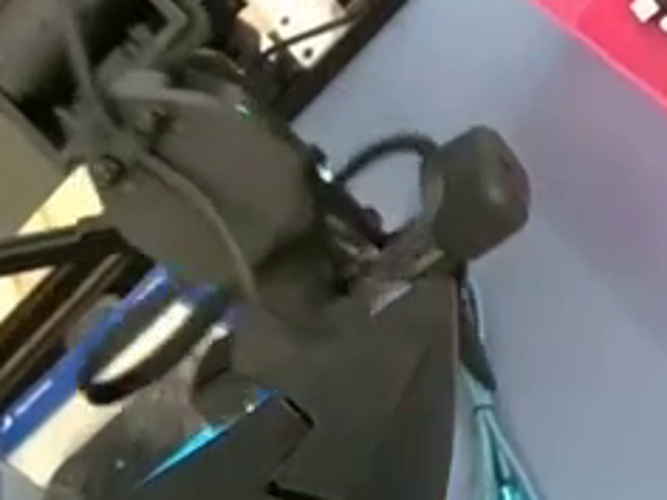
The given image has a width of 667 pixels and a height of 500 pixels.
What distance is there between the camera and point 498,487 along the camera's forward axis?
0.466 metres

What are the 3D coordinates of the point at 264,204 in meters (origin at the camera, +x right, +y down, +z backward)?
(-0.024, -0.017, -0.352)

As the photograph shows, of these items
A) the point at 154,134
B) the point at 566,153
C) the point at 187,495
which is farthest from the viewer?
the point at 566,153

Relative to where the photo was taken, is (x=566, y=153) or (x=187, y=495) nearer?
(x=187, y=495)

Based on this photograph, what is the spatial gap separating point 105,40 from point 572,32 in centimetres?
26.7

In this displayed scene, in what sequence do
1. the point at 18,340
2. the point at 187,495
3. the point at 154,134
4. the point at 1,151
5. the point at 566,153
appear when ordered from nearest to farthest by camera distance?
1. the point at 187,495
2. the point at 154,134
3. the point at 566,153
4. the point at 18,340
5. the point at 1,151

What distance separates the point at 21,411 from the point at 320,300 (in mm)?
359

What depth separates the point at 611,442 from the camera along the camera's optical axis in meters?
0.439

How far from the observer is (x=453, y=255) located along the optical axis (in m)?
0.387

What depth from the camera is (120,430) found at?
0.611 meters

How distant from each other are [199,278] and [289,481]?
292mm

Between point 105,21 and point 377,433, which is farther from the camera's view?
point 105,21

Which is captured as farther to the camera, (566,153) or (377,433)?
(566,153)

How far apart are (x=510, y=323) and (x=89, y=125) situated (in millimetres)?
262

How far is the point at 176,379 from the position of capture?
59.3cm

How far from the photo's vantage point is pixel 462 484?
0.490 m

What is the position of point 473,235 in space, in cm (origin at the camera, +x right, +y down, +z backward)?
(5.9, -0.6, -38.0)

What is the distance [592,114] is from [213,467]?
19.56 inches

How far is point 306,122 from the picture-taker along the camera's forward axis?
72.0 centimetres

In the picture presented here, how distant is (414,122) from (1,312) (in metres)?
0.415

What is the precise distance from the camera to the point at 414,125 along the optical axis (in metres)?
0.632

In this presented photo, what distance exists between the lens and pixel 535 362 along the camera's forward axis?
0.489m

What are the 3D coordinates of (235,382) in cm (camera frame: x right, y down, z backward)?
(-4.1, 5.9, -43.8)
